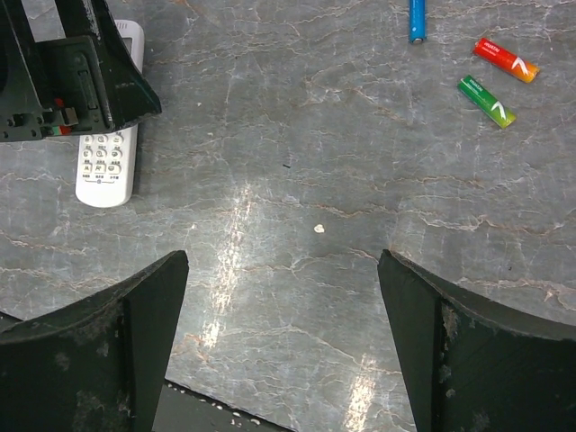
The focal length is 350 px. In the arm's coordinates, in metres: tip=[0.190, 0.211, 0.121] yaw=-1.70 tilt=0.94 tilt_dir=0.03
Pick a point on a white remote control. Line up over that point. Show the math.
White remote control: pixel (106, 157)
Going straight down, the gripper lands at: (313, 248)
Offset right in the picture ≈ -0.154 m
Offset up in the picture ≈ 0.069 m
Picture right, in the arm's axes = (cos(yaw), sin(yaw)) = (cos(-1.70), sin(-1.70)) = (-0.129, -0.992)
Picture up, in the arm's axes = (-sin(yaw), cos(yaw)) = (0.992, -0.129)
Move = offset right × picture right + offset up × picture up = -0.154 × (-0.129, -0.992) + 0.069 × (0.992, -0.129) = (0.088, 0.144) m
Target = tip + move = (0.190, 0.211) + (0.088, 0.144) = (0.278, 0.355) m
Length of the move = √(0.088² + 0.144²) = 0.169 m
Lined up before the move (within 0.02 m)? 0.169 ≥ 0.02, so no
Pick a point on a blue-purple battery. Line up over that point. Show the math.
Blue-purple battery: pixel (418, 18)
Going straight down, the gripper lands at: (313, 248)
Offset right in the picture ≈ 0.076 m
Offset up in the picture ≈ 0.157 m
Picture right, in the arm's axes = (cos(yaw), sin(yaw)) = (cos(-1.70), sin(-1.70)) = (-0.129, -0.992)
Picture up, in the arm's axes = (-sin(yaw), cos(yaw)) = (0.992, -0.129)
Move = offset right × picture right + offset up × picture up = 0.076 × (-0.129, -0.992) + 0.157 × (0.992, -0.129) = (0.146, -0.096) m
Target = tip + move = (0.190, 0.211) + (0.146, -0.096) = (0.336, 0.115) m
Length of the move = √(0.146² + (-0.096)²) = 0.175 m
Lined up before the move (within 0.02 m)? 0.175 ≥ 0.02, so no
